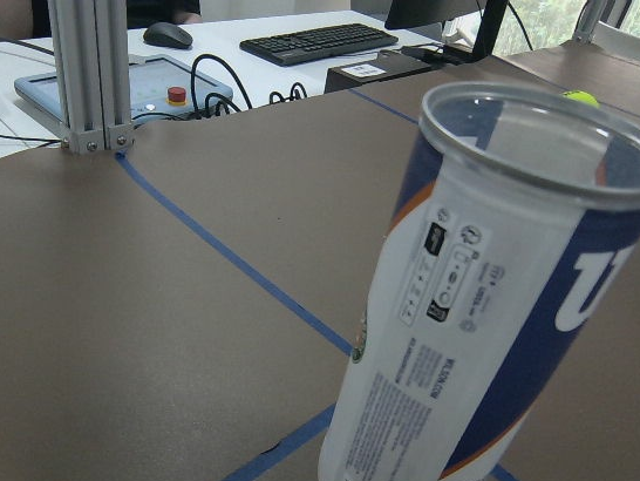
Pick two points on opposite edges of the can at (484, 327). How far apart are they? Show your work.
Physical size ≈ 6.7 cm
Opposite edges: (369, 294), (565, 351)
Apparent size = √((565 - 369)² + (351 - 294)²) = 204 px
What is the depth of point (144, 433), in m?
0.311
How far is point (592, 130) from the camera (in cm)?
18.4
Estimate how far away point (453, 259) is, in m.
0.160
